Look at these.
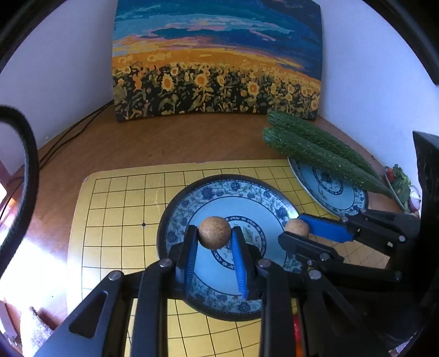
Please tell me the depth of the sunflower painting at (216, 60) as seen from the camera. 24.9 cm.
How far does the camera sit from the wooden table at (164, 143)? 24.0 cm.
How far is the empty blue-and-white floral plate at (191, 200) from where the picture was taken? About 17.1 cm.
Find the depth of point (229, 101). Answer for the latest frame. About 30.3 cm from the camera.
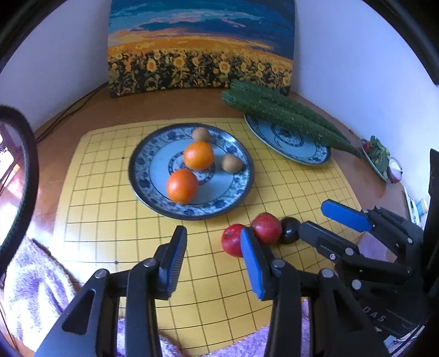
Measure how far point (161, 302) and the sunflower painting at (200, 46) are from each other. The distance is about 45.4 cm.
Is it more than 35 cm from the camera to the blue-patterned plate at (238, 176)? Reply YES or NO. NO
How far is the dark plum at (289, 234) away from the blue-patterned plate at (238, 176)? approx 9.0 cm
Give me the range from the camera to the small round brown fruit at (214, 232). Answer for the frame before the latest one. It's roughly 10.8 cm from the lens.
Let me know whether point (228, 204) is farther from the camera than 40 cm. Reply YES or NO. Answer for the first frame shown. NO
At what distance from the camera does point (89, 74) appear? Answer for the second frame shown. Its depth is about 26.7 cm.
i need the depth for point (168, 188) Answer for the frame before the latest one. About 18.7 cm.
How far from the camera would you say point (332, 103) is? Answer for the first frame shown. That's 37.4 cm.
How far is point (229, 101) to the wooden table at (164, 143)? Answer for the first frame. 16.1 cm or so.
